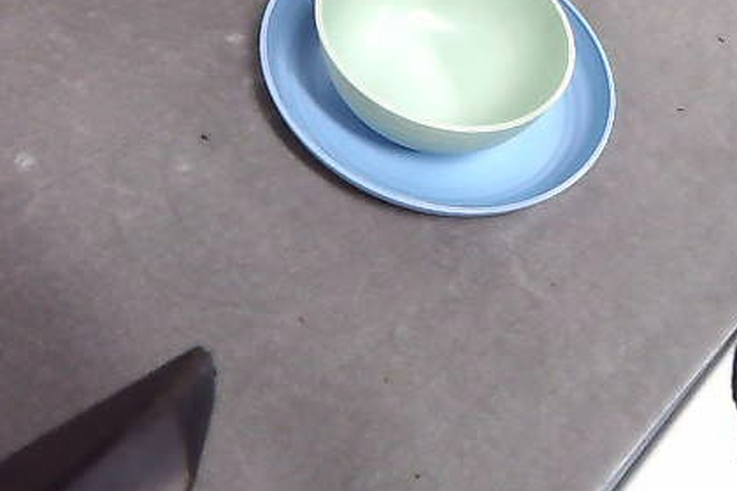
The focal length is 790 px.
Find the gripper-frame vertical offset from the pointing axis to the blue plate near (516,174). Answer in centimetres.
The up/down offset of the blue plate near (516,174) from the tool axis, in gripper coordinates, is 8.0 cm down.

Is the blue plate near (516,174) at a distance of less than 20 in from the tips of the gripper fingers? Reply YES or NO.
YES

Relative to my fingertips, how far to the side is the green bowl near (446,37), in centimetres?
1.9 cm to the left to line up with the green bowl near (446,37).

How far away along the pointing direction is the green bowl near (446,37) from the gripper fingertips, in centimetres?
36.8 cm.

